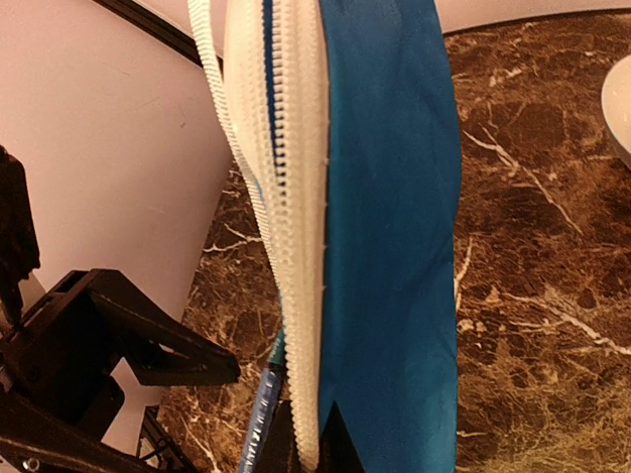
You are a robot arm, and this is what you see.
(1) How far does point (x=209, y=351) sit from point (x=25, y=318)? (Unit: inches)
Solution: about 3.5 inches
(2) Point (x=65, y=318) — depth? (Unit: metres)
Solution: about 0.122 metres
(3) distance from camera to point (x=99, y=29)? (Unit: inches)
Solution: about 18.9 inches
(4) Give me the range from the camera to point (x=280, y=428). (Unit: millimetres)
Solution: about 74 millimetres
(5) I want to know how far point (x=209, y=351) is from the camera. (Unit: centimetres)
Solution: about 13.0 centimetres
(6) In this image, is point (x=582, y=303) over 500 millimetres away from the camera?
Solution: no
